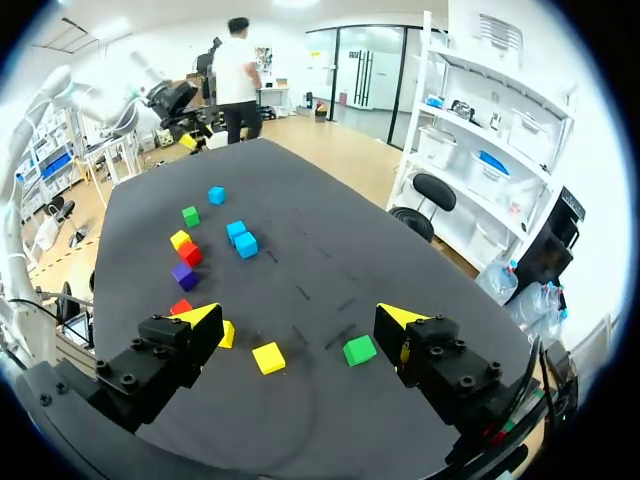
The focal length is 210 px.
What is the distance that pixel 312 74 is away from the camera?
380.9 centimetres

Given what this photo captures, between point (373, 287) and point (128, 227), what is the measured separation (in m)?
0.572

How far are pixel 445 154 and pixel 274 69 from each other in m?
4.089

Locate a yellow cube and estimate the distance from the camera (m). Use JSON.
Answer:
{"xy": [268, 358], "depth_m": 0.212}

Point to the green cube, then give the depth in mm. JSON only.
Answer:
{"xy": [359, 350], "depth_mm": 225}

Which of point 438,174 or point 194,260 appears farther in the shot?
point 438,174

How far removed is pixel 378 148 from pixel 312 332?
3.348 meters

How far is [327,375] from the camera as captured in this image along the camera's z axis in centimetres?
22.5

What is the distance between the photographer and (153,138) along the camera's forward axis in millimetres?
2733

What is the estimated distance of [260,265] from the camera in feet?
1.158

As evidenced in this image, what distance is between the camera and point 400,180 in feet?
5.129

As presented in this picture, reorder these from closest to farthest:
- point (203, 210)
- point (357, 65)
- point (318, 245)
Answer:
1. point (318, 245)
2. point (203, 210)
3. point (357, 65)

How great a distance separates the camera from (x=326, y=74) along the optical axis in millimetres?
3559

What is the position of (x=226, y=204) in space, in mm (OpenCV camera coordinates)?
(-190, -68, 477)

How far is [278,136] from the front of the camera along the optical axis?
316.0 centimetres

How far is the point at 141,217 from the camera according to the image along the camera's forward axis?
1.391ft

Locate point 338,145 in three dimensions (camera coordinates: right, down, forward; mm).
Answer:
(480, -1308, 2955)

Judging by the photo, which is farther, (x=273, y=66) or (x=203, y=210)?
(x=273, y=66)

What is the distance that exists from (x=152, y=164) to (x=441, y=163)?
341.3cm
